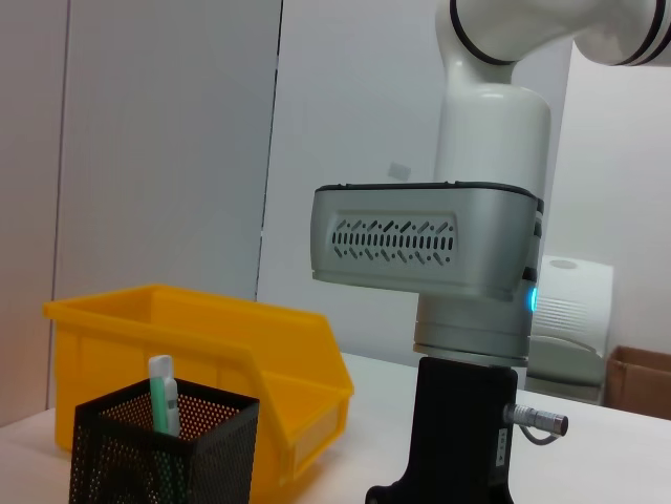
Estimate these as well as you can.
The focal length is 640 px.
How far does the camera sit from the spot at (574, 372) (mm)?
About 2413 mm.
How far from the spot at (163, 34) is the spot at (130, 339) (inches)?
About 14.3 in, straight-line.
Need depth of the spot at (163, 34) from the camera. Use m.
Approximately 0.677 m.
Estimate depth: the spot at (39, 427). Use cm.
It's roughly 54.9 cm from the lens.
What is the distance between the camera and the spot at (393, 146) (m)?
Looks like 0.882 m.
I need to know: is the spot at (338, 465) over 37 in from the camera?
no
